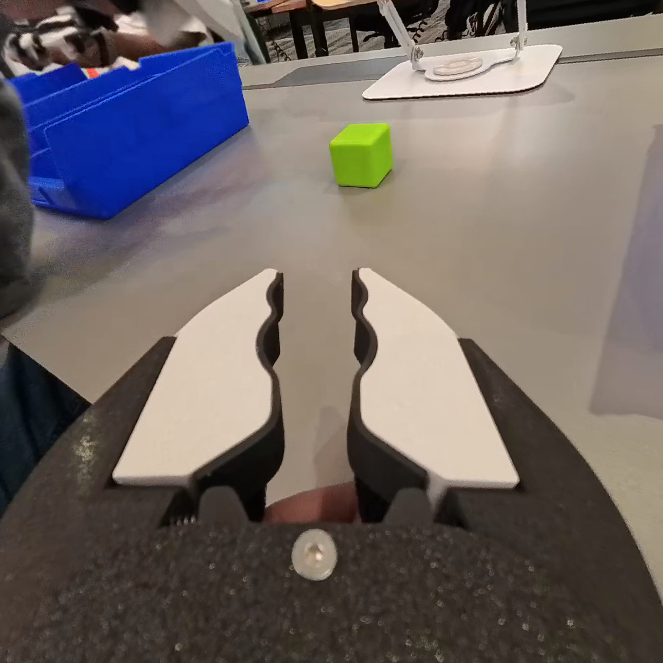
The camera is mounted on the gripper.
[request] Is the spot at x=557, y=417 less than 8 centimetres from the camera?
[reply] nope
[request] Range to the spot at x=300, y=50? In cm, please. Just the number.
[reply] 265
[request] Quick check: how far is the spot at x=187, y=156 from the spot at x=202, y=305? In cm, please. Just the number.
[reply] 30
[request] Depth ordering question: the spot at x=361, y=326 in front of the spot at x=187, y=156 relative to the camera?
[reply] yep
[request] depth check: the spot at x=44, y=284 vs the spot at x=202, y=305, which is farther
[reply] spot at x=44, y=284
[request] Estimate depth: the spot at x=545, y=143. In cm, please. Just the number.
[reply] 31
